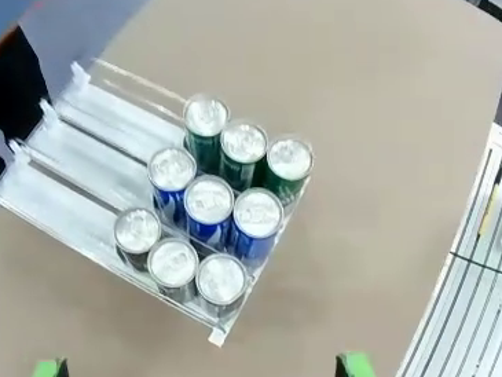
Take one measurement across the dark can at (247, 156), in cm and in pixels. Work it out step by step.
Physical size: about 4.6 cm
Edges: (220, 156), (263, 156)
Size in the image = 263 - 220 = 43 px
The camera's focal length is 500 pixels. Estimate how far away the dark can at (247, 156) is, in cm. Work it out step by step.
Depth = focal length * physical size / size in the image = 500 * 4.6 / 43 = 53.5 cm
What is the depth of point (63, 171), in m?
0.671
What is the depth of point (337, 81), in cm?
72.2
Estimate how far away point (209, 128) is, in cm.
53.7
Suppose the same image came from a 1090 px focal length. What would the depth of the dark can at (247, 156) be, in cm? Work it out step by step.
Depth = focal length * physical size / size in the image = 1090 * 4.6 / 43 = 116.6 cm
